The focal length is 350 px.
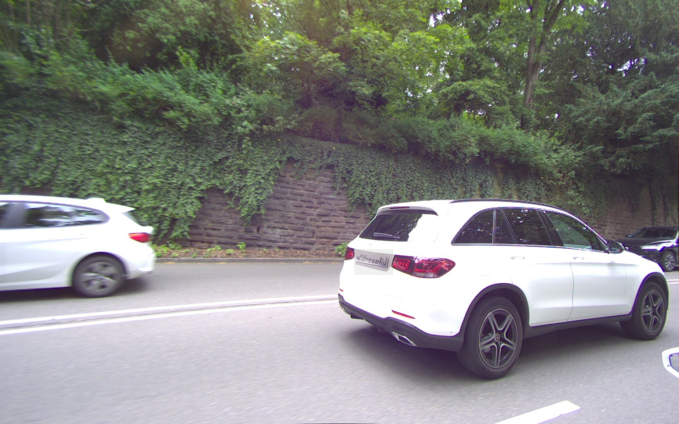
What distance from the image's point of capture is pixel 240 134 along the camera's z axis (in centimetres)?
1064

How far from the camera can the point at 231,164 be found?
34.5 feet

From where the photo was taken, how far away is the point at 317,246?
9.61 feet

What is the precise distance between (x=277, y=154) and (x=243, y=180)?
52.7 inches

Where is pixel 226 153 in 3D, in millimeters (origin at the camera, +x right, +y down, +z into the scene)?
(-3498, -1769, 10575)

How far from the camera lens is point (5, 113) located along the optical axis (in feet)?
26.6

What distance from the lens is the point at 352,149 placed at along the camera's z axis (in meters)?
12.1

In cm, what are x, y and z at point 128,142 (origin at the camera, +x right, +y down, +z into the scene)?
(-569, -183, 927)

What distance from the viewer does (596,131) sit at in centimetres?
1533

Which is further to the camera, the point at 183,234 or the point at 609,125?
the point at 609,125

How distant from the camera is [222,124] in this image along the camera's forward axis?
1060 centimetres

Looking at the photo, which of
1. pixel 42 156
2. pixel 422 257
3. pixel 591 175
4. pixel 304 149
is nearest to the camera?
pixel 422 257

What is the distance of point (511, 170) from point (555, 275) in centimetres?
1271

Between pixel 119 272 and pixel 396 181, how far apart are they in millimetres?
9295

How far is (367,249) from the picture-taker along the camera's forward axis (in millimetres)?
2747

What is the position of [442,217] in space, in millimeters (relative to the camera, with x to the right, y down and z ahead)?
(881, 26, 3068)

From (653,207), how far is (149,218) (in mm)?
23851

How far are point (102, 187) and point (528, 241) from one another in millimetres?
9865

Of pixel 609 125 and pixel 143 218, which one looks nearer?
pixel 143 218

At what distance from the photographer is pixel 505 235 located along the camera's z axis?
11.2ft

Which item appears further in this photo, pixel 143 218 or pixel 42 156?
pixel 42 156

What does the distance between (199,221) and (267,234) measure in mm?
2066

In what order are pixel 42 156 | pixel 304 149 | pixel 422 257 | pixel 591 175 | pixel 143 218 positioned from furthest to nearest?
pixel 591 175 > pixel 304 149 > pixel 42 156 > pixel 143 218 > pixel 422 257
